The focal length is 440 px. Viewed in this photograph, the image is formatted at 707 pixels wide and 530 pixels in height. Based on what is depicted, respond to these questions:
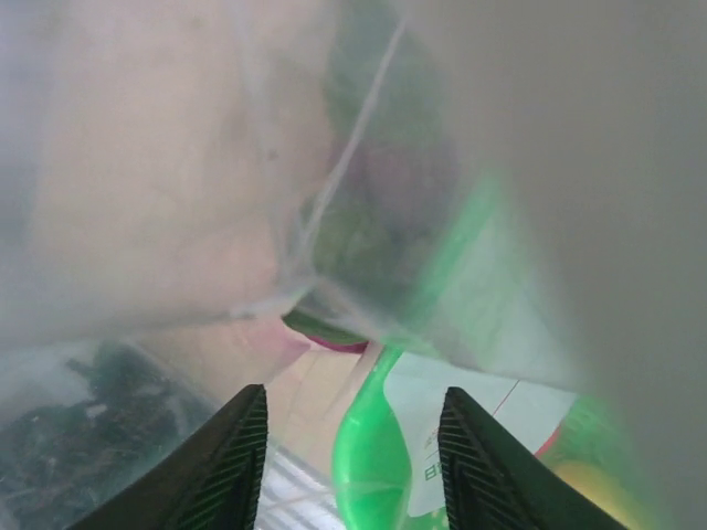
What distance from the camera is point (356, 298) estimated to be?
1.039 ft

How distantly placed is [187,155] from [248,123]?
6.7cm

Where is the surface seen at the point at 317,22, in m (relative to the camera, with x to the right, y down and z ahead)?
(-0.023, -0.166, 0.300)

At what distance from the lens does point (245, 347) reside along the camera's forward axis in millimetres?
366

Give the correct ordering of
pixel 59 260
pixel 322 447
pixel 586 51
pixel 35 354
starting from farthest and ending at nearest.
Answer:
pixel 35 354 > pixel 59 260 > pixel 322 447 > pixel 586 51

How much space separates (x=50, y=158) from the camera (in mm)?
436

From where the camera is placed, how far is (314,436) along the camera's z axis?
13.77 inches

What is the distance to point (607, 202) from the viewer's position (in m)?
0.24

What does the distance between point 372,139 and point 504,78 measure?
0.292ft

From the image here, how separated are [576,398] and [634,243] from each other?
0.323ft

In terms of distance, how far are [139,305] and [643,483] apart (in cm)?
41.5

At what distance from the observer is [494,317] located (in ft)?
0.91

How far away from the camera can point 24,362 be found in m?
0.50

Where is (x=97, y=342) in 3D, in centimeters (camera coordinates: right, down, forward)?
(-26.1, 8.3, 44.5)

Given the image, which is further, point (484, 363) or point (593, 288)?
point (484, 363)

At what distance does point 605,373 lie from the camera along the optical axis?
0.26 meters

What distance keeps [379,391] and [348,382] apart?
0.12 meters

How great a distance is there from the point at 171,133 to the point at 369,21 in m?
0.19

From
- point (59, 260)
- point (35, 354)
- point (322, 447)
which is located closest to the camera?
point (322, 447)

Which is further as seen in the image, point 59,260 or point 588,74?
point 59,260

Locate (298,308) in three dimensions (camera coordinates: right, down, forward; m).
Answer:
(-0.040, 0.036, 0.339)

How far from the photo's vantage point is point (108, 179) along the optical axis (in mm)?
405

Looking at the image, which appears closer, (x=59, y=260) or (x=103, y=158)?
(x=103, y=158)
